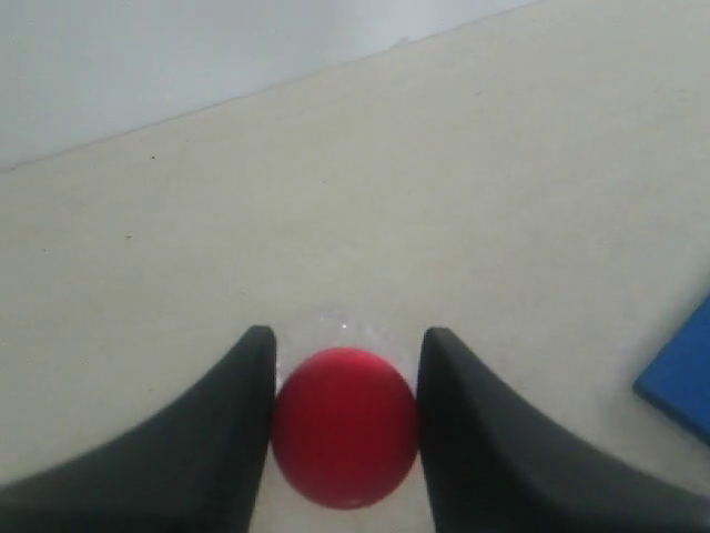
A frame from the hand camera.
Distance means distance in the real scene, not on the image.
Prompt: Measure pixel (50, 34) to pixel (661, 342), straight line. Tell me briefly.
Response: Straight line: 51.5 centimetres.

Prompt: Determine the distance from pixel (168, 351) to pixel (419, 250). Tell me briefly.
Response: Around 20.1 centimetres.

Prompt: Please tell me the depth of pixel (262, 302) as seen from the camera. Tell me briefly.
Response: Its depth is about 40.8 centimetres.

